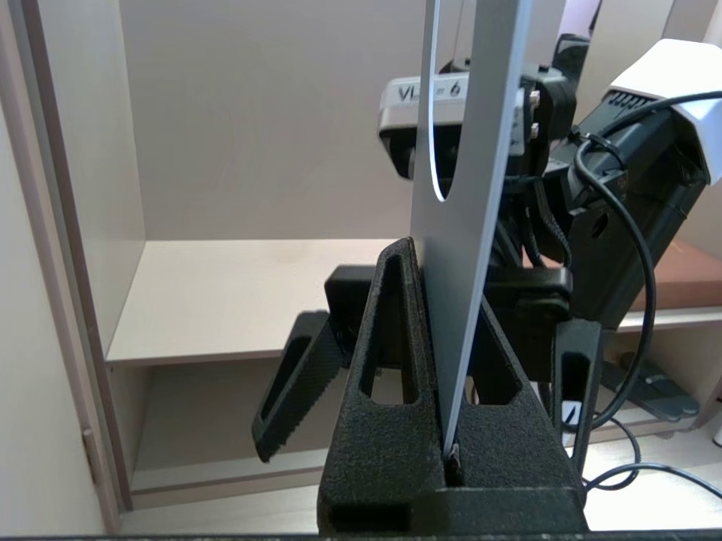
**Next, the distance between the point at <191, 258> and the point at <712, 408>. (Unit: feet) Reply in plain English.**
The distance of the point at <191, 258> from the point at <712, 408> is about 5.0 feet.

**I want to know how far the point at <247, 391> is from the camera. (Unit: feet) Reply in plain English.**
The point at <247, 391> sits 4.1 feet from the camera.

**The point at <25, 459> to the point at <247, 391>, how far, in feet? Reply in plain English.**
The actual distance between the point at <25, 459> and the point at <247, 391> is close to 2.3 feet.

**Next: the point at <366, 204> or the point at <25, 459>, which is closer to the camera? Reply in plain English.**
Of the two, the point at <366, 204> and the point at <25, 459>, the one nearest the camera is the point at <25, 459>.

